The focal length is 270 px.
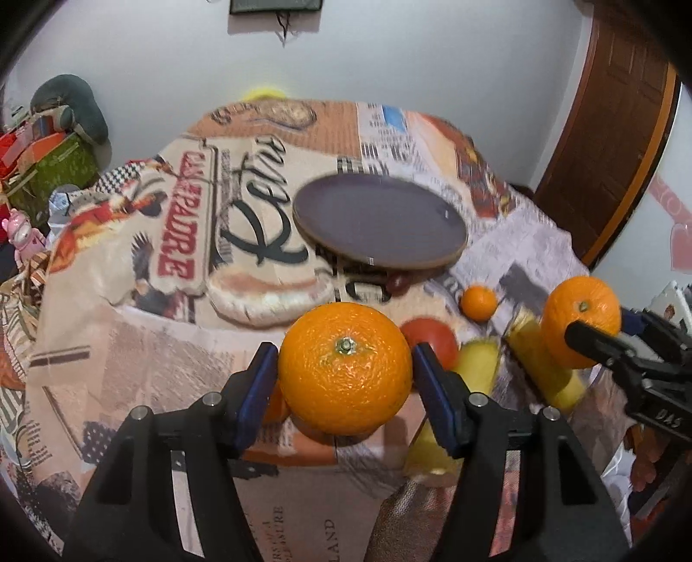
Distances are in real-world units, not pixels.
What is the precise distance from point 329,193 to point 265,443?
0.860 feet

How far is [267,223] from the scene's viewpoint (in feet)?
0.842

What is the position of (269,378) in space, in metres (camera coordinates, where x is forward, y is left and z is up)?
(0.097, 0.031, -0.040)

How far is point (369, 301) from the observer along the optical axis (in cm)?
21.9

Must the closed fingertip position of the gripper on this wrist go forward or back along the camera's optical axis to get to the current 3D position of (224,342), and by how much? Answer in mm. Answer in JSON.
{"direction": "forward", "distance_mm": 49}

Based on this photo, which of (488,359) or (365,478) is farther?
(488,359)

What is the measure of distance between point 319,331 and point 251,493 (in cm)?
9.7

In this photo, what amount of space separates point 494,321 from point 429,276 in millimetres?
77

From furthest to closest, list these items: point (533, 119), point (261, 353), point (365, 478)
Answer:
point (533, 119) > point (365, 478) > point (261, 353)

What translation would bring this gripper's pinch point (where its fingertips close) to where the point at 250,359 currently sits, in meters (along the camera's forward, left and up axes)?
(0.042, 0.067, -0.022)

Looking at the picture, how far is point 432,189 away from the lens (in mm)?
360

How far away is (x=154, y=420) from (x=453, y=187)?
418 millimetres

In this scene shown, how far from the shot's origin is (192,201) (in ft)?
0.855

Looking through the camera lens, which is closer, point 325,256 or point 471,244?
point 325,256

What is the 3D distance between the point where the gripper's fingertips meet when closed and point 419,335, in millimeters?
52

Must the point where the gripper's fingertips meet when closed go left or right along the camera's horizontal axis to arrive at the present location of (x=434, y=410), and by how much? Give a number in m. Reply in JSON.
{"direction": "right", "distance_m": 0.030}

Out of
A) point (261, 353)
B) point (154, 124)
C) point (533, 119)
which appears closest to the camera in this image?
point (261, 353)

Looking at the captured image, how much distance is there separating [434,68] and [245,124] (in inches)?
47.89

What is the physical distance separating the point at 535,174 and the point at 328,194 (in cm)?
225.3

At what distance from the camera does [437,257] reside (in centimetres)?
23.6

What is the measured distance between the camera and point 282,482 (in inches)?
4.28

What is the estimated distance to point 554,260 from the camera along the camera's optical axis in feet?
0.986

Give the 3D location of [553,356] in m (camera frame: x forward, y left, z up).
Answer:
(0.137, -0.143, -0.054)

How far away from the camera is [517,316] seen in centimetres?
20.0

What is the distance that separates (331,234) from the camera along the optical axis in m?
0.252

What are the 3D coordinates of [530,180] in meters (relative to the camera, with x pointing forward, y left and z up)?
(1.778, -1.572, 0.837)

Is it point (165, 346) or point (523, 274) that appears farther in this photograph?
point (523, 274)
